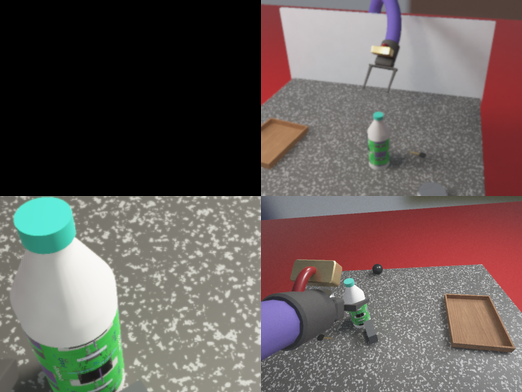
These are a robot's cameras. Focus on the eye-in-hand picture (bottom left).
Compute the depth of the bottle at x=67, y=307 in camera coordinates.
It's 0.22 metres away.
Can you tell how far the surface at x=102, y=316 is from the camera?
Around 0.23 metres.
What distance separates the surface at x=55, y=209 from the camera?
Somewhere near 0.20 metres.
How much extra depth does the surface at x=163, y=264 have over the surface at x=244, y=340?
Looks like 0.07 metres.
